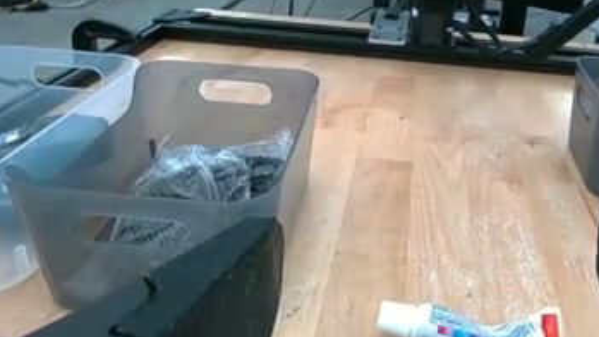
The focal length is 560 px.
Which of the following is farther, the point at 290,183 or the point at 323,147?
the point at 323,147

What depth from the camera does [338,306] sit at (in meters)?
0.340

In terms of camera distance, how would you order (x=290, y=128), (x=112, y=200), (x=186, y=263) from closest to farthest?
1. (x=186, y=263)
2. (x=112, y=200)
3. (x=290, y=128)

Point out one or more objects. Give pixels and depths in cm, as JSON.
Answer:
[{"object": "pale tubes", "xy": [472, 329], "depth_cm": 29.4}]

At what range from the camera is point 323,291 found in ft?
1.157

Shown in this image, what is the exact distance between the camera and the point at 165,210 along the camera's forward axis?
0.970ft

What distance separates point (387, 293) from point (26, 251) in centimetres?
22.1

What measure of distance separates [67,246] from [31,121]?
18.0 centimetres

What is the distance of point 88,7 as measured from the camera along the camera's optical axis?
11.554ft

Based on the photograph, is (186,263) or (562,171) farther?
(562,171)

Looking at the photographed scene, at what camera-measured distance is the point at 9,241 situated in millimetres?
361

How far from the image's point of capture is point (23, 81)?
0.482 m

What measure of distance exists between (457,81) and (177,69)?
1.208ft

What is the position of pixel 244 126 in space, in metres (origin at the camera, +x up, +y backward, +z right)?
(0.035, -0.473, -0.043)

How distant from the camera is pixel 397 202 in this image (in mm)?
438

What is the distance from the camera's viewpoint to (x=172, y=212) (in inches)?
11.63

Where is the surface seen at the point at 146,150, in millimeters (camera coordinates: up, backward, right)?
(15, -471, -120)

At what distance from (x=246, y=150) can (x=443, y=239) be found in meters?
0.171
